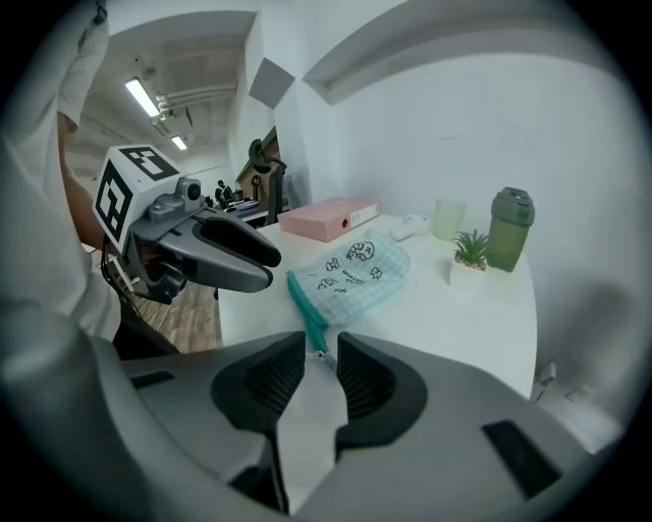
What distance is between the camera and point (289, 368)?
85 millimetres

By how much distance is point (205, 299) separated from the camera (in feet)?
3.772

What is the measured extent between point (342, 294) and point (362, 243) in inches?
3.45

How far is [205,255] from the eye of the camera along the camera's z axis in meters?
0.109

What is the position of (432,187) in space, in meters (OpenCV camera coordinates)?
(0.382, -0.250, 0.458)

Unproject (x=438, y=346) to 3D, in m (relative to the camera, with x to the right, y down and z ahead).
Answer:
(0.124, 0.098, 0.132)

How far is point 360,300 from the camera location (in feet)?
0.608

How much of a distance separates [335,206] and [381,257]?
362mm

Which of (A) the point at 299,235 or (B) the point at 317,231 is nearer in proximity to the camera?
(B) the point at 317,231

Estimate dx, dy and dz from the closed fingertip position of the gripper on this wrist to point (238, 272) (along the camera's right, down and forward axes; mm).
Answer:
(-69, -39, 16)

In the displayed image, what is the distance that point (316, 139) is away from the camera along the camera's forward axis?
0.678 metres

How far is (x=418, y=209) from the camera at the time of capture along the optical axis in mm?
539

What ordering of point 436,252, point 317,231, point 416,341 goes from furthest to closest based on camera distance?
point 317,231
point 436,252
point 416,341

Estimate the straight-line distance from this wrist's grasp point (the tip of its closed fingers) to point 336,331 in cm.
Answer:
7.7

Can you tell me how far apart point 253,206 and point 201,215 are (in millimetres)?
1455

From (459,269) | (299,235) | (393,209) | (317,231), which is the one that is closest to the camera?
(459,269)

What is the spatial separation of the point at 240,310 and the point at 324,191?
0.755 meters

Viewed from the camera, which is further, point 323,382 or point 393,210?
point 393,210

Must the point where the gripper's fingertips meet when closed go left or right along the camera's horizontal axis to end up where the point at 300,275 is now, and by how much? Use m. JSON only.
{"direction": "left", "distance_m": 0.035}

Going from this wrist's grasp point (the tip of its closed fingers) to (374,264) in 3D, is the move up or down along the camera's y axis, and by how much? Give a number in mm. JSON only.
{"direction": "up", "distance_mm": 42}

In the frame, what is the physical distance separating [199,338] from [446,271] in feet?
4.349

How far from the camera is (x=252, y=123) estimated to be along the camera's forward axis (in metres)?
1.358

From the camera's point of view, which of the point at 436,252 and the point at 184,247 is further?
the point at 436,252

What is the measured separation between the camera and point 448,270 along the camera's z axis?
23.8cm

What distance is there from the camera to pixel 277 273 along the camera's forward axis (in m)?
0.296

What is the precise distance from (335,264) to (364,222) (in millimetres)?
305

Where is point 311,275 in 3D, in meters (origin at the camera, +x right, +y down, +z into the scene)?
(-0.024, 0.030, 0.244)
